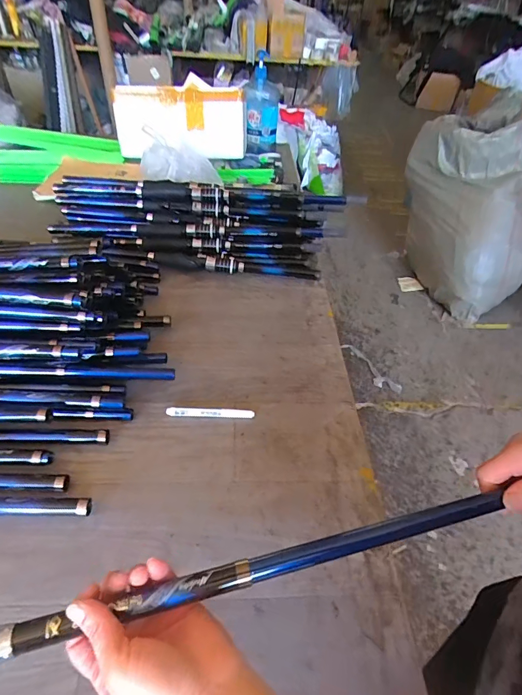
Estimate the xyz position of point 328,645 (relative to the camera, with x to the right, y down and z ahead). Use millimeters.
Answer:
(65, 287, 384)

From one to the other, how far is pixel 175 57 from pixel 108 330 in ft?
7.36

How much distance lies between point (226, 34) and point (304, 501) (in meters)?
2.59

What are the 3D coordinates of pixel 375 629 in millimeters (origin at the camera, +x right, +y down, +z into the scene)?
(113, 279, 396)

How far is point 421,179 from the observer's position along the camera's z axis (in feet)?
7.04

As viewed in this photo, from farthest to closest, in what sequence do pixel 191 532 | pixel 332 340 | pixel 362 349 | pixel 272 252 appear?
pixel 362 349
pixel 272 252
pixel 332 340
pixel 191 532

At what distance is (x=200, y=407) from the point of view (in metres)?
0.57

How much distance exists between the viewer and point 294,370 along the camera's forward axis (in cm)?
63.0

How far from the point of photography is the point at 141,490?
48.2 centimetres

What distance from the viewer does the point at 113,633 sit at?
26.3cm

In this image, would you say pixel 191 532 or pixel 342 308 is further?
pixel 342 308

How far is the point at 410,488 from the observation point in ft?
4.46

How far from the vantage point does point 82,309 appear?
1.728 ft

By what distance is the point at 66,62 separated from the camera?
7.214ft

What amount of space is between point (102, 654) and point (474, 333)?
202.2cm

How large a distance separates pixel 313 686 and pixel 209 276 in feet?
2.08

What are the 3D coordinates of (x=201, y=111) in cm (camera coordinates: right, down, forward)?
(-14.8, -58.6, 99.0)

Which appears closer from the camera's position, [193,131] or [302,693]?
[302,693]

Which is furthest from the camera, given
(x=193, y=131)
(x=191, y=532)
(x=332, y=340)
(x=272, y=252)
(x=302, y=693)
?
(x=193, y=131)

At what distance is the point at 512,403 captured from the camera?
1620mm

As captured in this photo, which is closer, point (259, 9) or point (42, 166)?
point (42, 166)

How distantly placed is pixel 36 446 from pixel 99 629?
0.960ft

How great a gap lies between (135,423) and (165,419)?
0.129 ft
